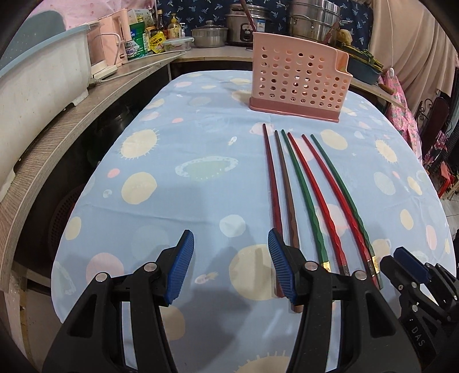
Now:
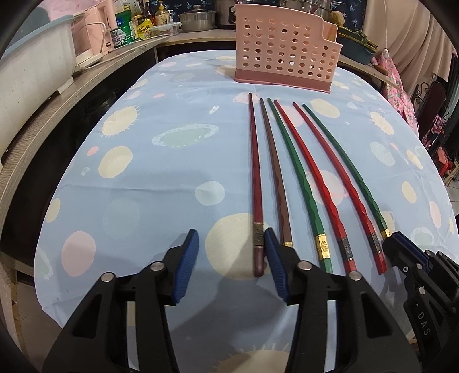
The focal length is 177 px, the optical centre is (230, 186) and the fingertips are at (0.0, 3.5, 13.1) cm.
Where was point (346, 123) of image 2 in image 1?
[353, 154]
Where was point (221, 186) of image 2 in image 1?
[242, 220]
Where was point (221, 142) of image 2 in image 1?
[241, 177]
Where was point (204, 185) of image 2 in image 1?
[227, 218]
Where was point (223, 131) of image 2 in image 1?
[242, 165]
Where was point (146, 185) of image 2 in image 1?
[173, 215]
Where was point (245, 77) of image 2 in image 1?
[260, 105]
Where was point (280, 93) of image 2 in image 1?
[293, 125]
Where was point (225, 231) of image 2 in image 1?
[245, 260]
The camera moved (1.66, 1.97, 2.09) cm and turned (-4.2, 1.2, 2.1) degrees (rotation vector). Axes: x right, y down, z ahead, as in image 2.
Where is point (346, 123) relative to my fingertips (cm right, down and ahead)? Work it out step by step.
In image 1: (353, 154)
Lens distortion: too large to triangulate
Depth ~ 21.0 cm
Right of the camera ~ 17.5 cm
Down from the camera ~ -9.4 cm
Offset = (right, down, depth) - fingertips = (17.5, -9.4, 21.0) - (0.0, 3.5, 13.1) = (17.5, -12.9, 7.9) cm
Would the fingertips close on that exact spot? no
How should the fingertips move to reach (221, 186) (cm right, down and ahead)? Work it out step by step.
In image 1: (242, 220)
Lens distortion: small
Corrected for the turn = (242, 220) rotated by (4.2, -1.2, -2.1) degrees = (239, 206)
Shift in y = 206 - 186 = 20 px
Pixels from centre = 206 - 186 = 20 px
Depth = (focal length * move down - pixels from centre * move ahead) / shift = (177 * 1.97 - 20 * 2.09) / 20 = (348.69 - 41.8) / 20 = 306.89 / 20 = 15.3 cm
Right of the camera = (x - centre x) * depth / focal length = (221 - 230) * 15.3 / 177 = -0.8 cm
Down from the camera = (y - centre y) * depth / focal length = (186 - 186) * 15.3 / 177 = 0.0 cm
Offset = (right, down, depth) - fingertips = (-0.8, 0.0, 15.3) - (0.0, 3.5, 13.1) = (-0.8, -3.5, 2.2) cm
Would the fingertips close on that exact spot? no
